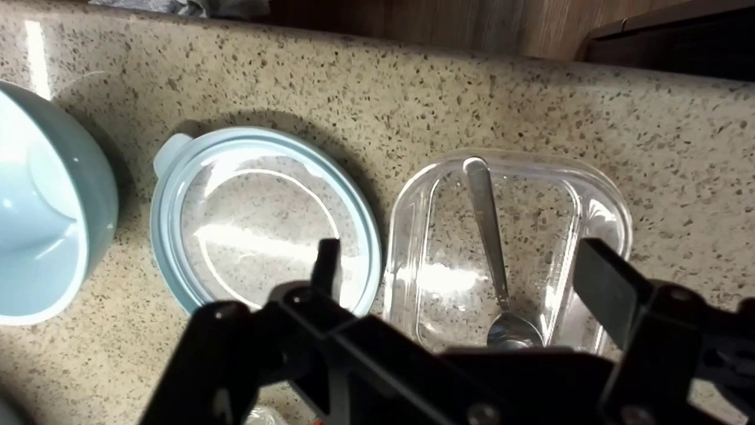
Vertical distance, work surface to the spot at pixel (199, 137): 1.5 cm.
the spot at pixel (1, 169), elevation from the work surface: 2.7 cm.
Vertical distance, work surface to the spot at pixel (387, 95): 0.0 cm.
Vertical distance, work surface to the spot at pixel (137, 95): 0.0 cm.
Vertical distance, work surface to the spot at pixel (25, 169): 1.7 cm.
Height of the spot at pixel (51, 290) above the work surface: 6.5 cm.
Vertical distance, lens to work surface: 29.3 cm.
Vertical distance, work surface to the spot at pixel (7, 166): 2.5 cm.
